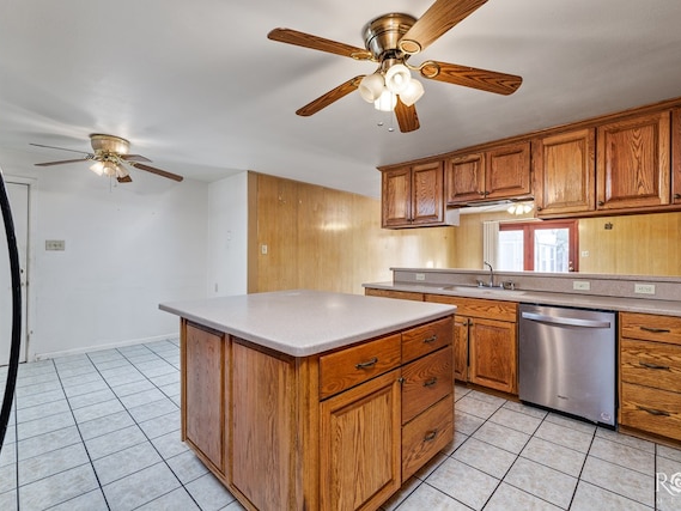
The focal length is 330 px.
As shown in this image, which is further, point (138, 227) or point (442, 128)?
point (138, 227)

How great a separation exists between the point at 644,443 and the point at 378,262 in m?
4.36

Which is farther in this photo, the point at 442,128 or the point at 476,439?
the point at 442,128

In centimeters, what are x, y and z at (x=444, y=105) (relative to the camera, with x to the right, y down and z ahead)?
(73, -104, 223)

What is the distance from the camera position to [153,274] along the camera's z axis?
4.39 m

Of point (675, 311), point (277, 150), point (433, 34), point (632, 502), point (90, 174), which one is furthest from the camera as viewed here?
point (90, 174)

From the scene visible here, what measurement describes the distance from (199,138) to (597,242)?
640cm

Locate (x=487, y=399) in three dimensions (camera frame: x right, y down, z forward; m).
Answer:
(1.24, 1.20, 2.67)

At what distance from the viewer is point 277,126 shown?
2656 mm

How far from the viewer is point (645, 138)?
2.23m

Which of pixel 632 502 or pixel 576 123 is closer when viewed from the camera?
pixel 632 502

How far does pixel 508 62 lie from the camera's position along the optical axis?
173 centimetres

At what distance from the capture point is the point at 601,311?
7.07 feet

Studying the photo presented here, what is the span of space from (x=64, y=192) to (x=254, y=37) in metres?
3.47

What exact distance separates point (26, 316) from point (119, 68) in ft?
10.3

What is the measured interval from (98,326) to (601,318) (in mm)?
5034

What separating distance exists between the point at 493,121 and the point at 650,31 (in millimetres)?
1068

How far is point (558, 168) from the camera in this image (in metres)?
2.60

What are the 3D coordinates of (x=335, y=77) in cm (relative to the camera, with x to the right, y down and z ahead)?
(-2, -104, 189)

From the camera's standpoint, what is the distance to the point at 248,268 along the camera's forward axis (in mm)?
4045

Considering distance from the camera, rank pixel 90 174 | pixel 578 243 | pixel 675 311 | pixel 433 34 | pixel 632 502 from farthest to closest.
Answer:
pixel 578 243, pixel 90 174, pixel 675 311, pixel 632 502, pixel 433 34

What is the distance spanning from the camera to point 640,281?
2.39 meters

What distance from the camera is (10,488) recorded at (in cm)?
171
